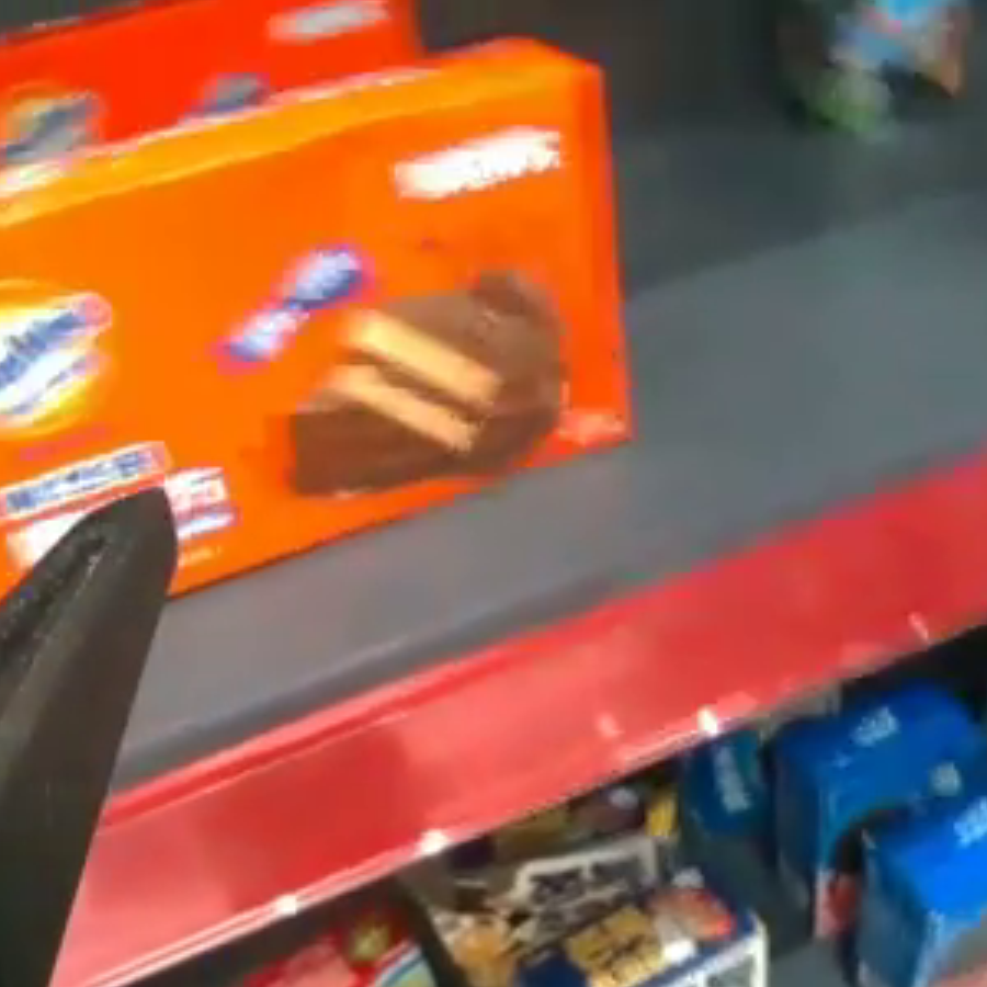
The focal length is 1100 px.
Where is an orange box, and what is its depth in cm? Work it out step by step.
Location: (268, 310)
Opposite edges: (181, 129), (293, 551)
Apparent size = √((293 − 181)² + (551 − 129)²) = 437 px
Physical size ≈ 9.5 cm
Depth = focal length × physical size ÷ apparent size = 1100 × 9.5 ÷ 437 = 23.9 cm
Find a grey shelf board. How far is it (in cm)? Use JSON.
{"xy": [876, 320], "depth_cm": 33.5}
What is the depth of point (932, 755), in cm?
53.4
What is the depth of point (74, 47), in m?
0.35
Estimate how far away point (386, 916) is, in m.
0.52
